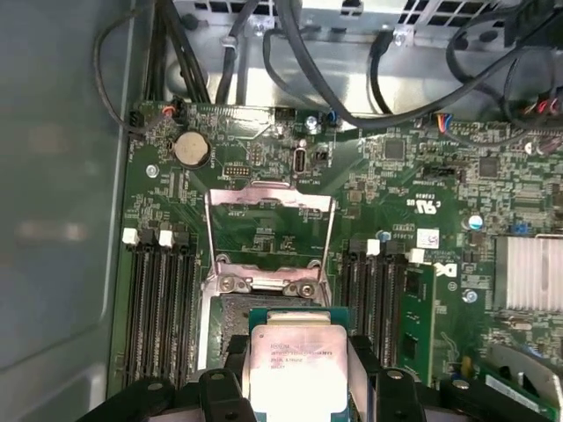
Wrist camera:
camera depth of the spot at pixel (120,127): 8.1 inches
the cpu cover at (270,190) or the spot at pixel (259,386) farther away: The cpu cover at (270,190)
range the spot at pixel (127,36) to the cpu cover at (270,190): 4.9 inches
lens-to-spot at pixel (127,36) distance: 8.0 inches
